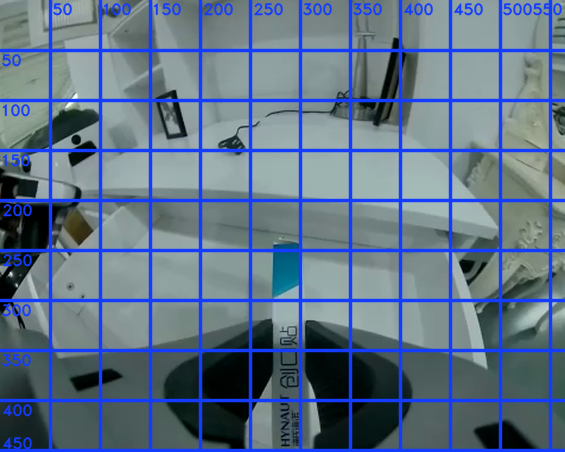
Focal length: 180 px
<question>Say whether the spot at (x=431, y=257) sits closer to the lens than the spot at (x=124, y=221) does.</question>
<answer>Yep</answer>
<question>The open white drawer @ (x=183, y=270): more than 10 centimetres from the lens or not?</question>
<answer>Yep</answer>
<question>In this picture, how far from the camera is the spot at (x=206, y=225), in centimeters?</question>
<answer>I'd say 35.5 centimetres.</answer>
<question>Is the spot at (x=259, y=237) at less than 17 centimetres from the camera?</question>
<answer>Nope</answer>
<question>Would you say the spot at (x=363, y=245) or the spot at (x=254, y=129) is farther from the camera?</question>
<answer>It's the spot at (x=254, y=129).</answer>
